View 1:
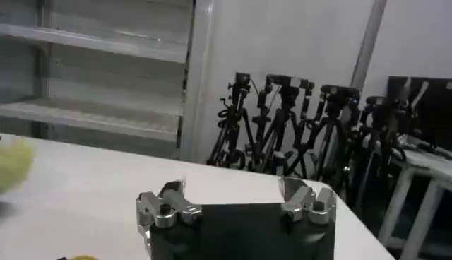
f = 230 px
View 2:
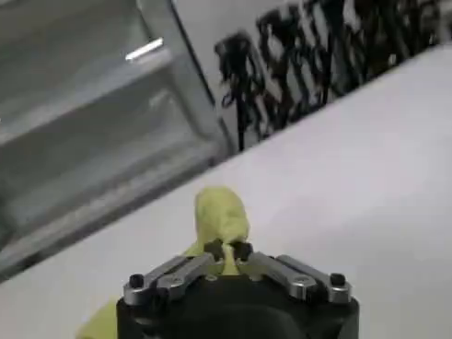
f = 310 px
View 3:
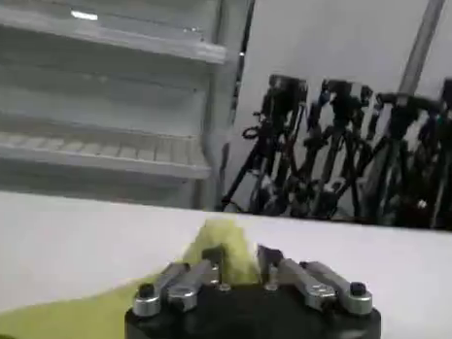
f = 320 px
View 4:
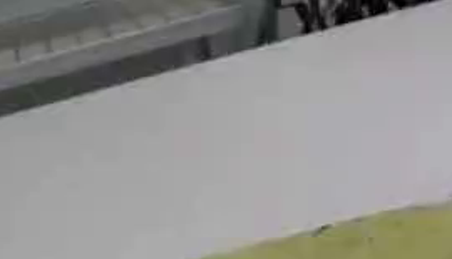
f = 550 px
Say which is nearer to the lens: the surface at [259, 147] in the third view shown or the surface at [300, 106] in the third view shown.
the surface at [300, 106] in the third view shown
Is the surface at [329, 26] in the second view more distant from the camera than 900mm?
yes
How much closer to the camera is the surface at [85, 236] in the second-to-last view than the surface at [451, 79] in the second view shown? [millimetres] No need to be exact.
125mm
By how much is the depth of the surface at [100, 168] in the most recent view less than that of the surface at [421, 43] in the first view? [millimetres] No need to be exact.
1155mm
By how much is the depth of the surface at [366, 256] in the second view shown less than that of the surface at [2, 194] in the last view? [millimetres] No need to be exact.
124mm
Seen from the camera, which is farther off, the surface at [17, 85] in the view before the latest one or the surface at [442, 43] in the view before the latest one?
the surface at [442, 43] in the view before the latest one
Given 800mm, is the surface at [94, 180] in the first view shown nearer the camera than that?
yes
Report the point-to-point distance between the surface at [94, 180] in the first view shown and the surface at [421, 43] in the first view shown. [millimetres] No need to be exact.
~2040mm
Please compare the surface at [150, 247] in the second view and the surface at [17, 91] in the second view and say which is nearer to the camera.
the surface at [150, 247] in the second view
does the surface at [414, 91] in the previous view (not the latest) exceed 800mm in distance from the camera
yes
